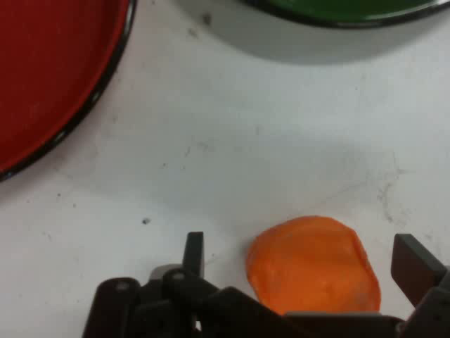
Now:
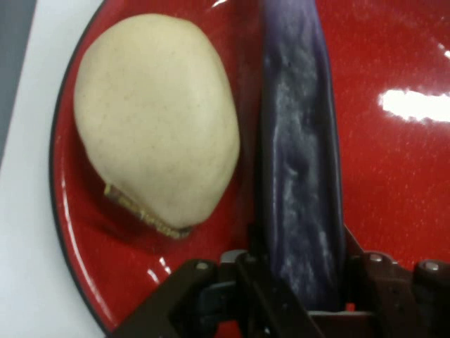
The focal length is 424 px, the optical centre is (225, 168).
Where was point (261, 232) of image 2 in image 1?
out of view
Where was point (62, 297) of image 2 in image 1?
out of view
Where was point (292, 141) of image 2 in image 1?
out of view
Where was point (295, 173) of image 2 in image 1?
out of view
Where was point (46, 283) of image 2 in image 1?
out of view
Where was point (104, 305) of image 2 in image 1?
out of view
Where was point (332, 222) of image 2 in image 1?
out of view
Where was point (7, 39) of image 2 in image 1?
out of view
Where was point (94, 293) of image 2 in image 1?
out of view
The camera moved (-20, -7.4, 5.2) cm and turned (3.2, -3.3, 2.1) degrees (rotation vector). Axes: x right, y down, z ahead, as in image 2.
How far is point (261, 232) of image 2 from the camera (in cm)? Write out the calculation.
In image 1: out of view, so can't triangulate
Depth ≈ 16.2 cm
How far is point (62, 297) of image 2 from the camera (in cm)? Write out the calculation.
In image 1: out of view, so can't triangulate
Depth ≈ 22.6 cm
